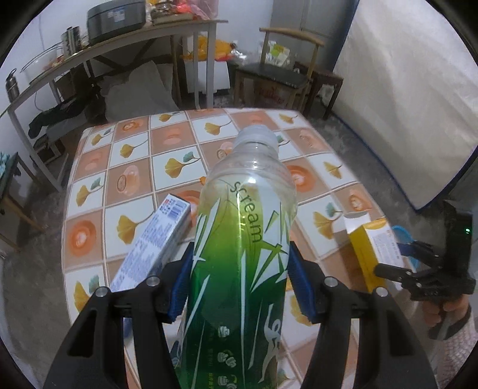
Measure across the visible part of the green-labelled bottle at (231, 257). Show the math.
Real size ≈ 5.4 cm
Endpoints: (192, 253), (288, 264)
Size in pixels = √((288 − 192)² + (264 − 253)²) = 97 px
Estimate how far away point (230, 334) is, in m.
0.07
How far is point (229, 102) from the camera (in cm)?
135.9
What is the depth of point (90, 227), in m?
0.23
